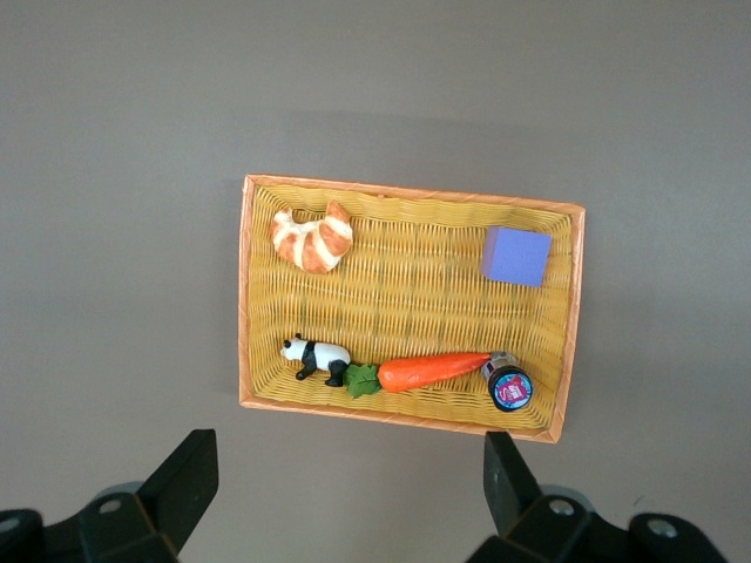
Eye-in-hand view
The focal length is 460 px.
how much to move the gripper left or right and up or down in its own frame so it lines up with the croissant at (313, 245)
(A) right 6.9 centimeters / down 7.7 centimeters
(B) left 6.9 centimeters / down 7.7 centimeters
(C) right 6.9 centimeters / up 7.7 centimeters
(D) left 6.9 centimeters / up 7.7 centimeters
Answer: (D) left 6.9 centimeters / up 7.7 centimeters
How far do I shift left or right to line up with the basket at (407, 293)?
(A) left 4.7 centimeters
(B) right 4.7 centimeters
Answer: (B) right 4.7 centimeters
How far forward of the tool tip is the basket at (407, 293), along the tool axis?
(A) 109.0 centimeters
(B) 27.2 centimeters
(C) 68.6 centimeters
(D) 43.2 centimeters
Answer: (D) 43.2 centimeters
